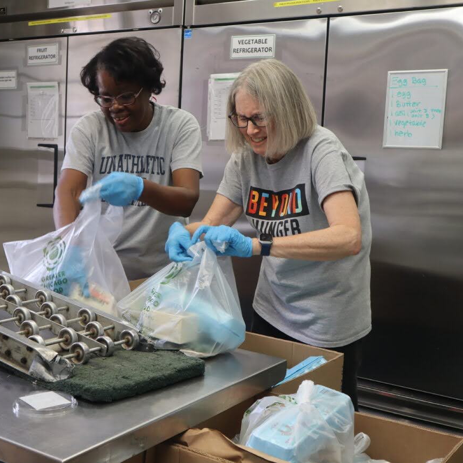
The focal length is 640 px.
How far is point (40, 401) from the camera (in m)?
0.95
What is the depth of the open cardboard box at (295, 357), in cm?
144.7
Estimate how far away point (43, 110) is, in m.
3.39
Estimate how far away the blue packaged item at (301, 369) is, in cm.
137.3
